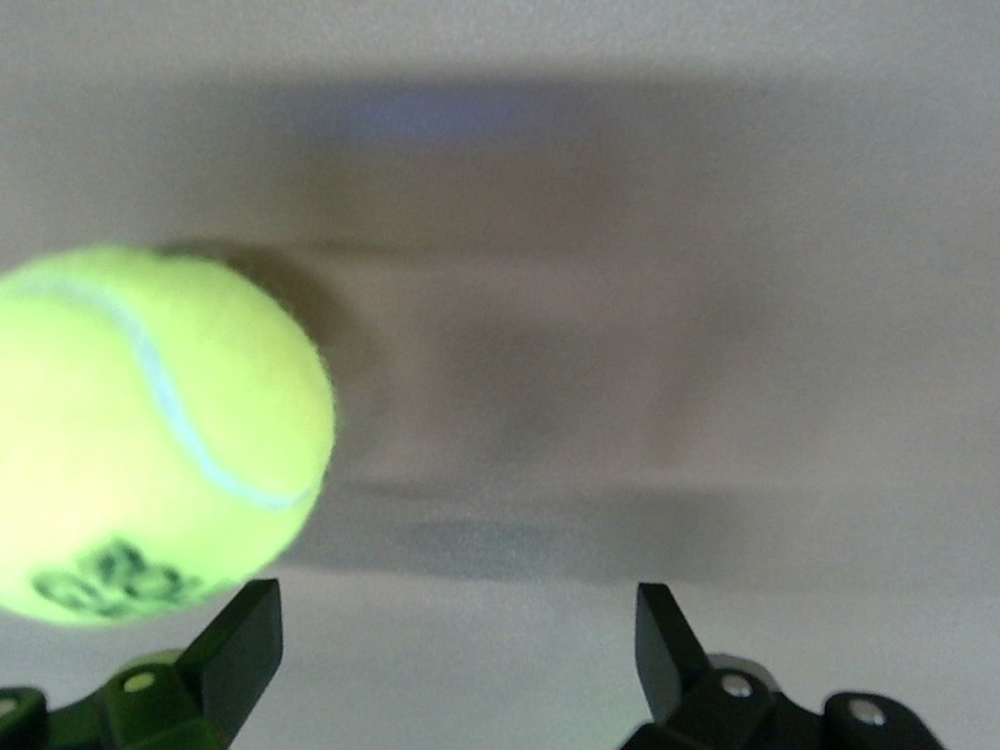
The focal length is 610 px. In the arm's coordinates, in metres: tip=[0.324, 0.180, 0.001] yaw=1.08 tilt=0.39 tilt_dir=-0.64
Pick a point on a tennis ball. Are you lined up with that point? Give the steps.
Tennis ball: pixel (167, 397)
Spot straight below the gripper: (467, 573)
Gap right in the picture: about -0.043 m
Gap up in the picture: about 0.081 m
Picture right, in the arm's axes = (cos(yaw), sin(yaw)) = (cos(1.08), sin(1.08)) = (0.471, 0.882)
Picture up, in the arm's axes = (-sin(yaw), cos(yaw)) = (-0.882, 0.471)
Move = gap right * picture right + gap up * picture up = -0.043 * (0.471, 0.882) + 0.081 * (-0.882, 0.471) = (-0.092, 0.000) m
Target = tip + move = (0.324, 0.180) + (-0.092, 0.000) = (0.232, 0.180) m
Length of the move = sqrt((-0.092)^2 + 0.000^2) = 0.092 m
Lined up (within 0.02 m)? 0.092 >= 0.02, so no
